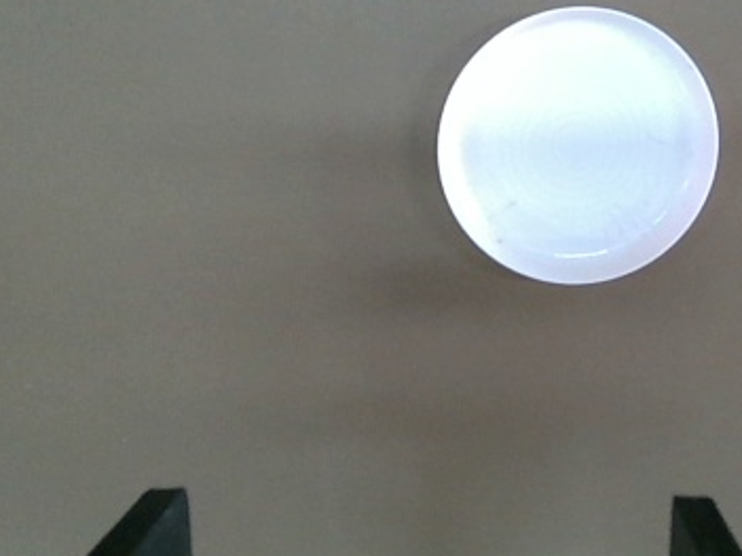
what sideways move puts the gripper in line with the white plate @ (578, 127)? Tell me briefly.
=> 7 cm right, approximately.
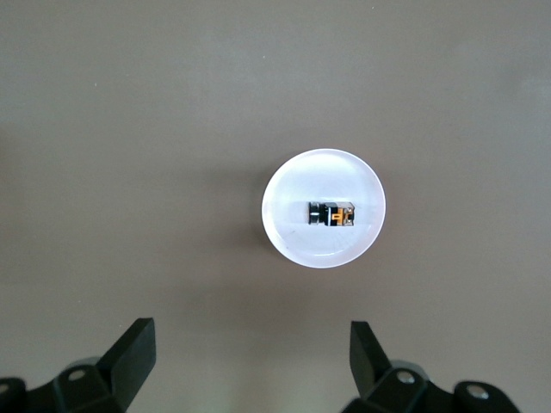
what sideways move puts the gripper in line with the white plate @ (320, 175)? Tell me briefly.
=> 8 cm right, approximately.
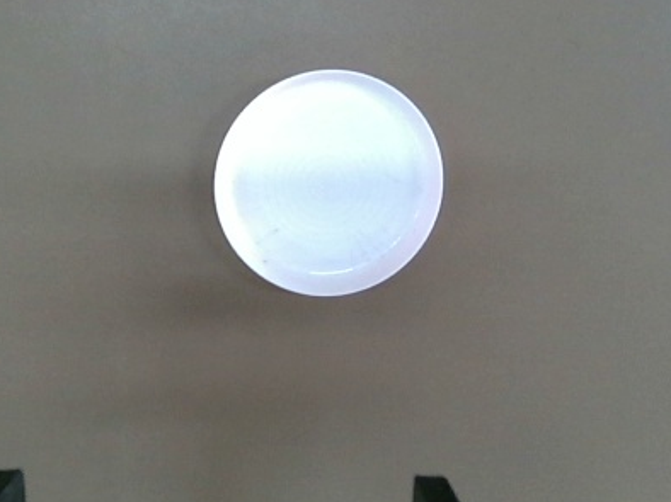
what sideways move puts the gripper in line with the white plate @ (329, 176)? Tell me briefly.
=> 7 cm right, approximately.
